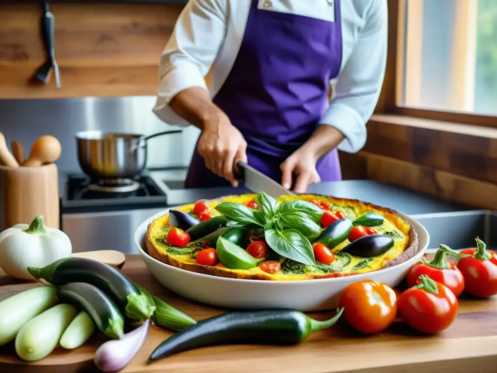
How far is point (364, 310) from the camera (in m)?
0.677
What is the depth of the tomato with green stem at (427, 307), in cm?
67.7
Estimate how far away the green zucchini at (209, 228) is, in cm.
86.7
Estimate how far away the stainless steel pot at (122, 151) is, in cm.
179.6
